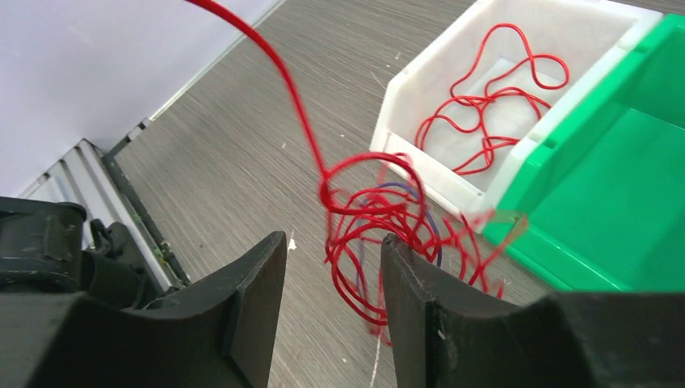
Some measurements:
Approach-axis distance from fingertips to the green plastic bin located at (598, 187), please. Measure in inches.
Estimated 4 inches.

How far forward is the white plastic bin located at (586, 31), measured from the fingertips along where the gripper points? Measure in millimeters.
Looks like 185 millimeters.

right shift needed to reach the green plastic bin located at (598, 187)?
yes

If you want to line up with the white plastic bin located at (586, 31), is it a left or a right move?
I'd say right.

